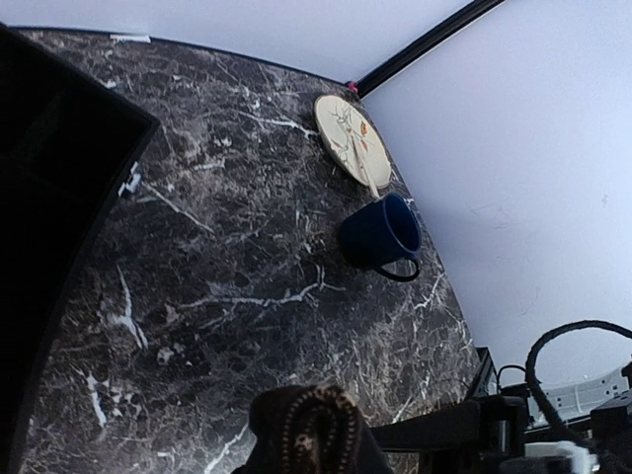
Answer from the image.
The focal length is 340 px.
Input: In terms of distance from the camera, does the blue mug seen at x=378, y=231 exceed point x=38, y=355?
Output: Yep
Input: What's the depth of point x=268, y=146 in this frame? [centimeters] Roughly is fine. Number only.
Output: 44
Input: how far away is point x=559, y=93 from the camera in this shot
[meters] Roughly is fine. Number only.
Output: 0.53
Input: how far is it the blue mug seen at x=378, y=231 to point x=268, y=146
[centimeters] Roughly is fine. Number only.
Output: 18
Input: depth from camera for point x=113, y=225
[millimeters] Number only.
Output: 259
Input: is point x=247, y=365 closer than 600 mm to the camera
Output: Yep
